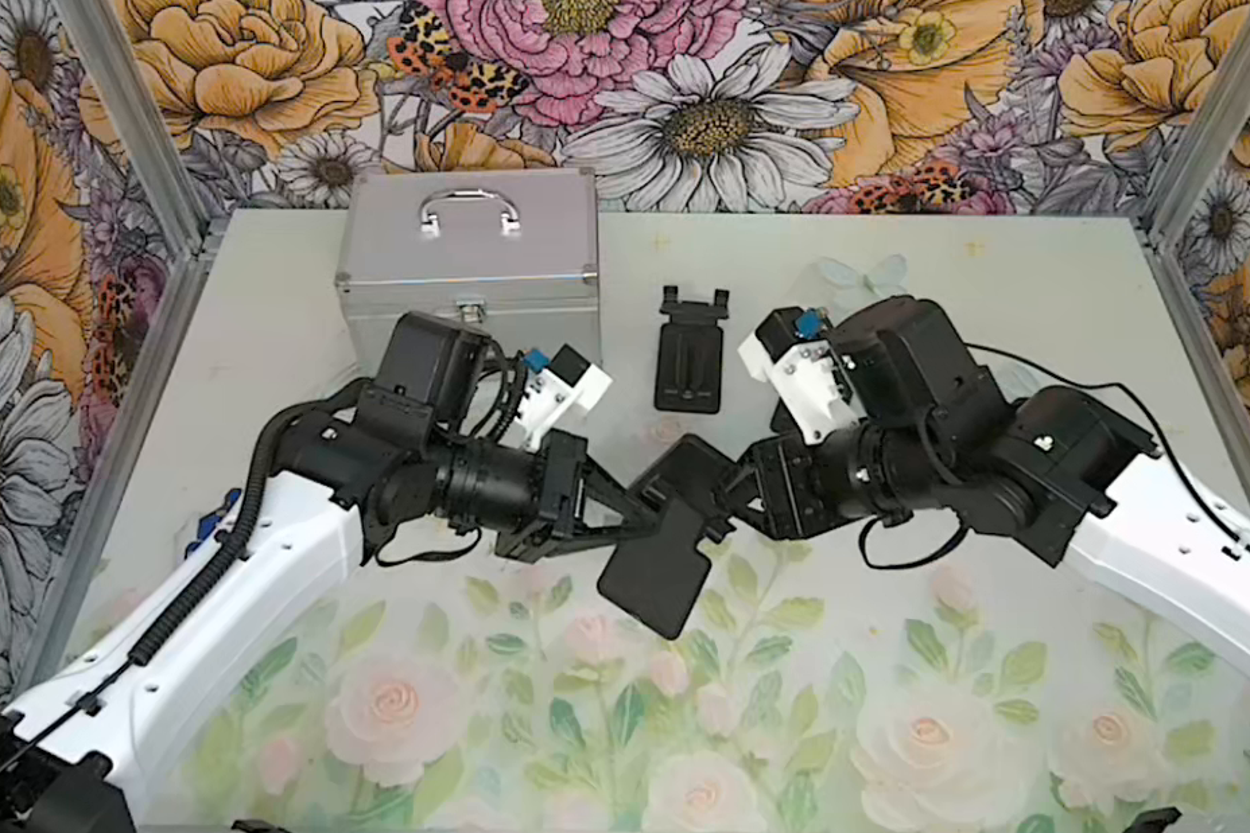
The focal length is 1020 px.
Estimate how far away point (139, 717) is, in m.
0.440
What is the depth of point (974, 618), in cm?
92.4
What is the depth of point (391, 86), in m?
1.128
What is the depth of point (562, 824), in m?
0.813
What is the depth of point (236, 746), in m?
0.850
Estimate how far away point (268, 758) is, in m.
0.846
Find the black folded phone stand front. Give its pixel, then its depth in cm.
(690, 349), 102.9 cm
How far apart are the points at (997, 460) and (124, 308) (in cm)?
97.8
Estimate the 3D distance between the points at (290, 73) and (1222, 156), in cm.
105.1
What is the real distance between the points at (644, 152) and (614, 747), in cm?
65.6
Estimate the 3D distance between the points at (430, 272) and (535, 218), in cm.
11.7
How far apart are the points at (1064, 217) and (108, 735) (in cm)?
118.5
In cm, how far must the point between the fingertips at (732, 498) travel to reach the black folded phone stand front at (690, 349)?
30.3
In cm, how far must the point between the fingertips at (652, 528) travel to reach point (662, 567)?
2.9
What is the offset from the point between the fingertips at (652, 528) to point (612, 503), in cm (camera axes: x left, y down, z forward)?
2.9, -1.8, -0.7
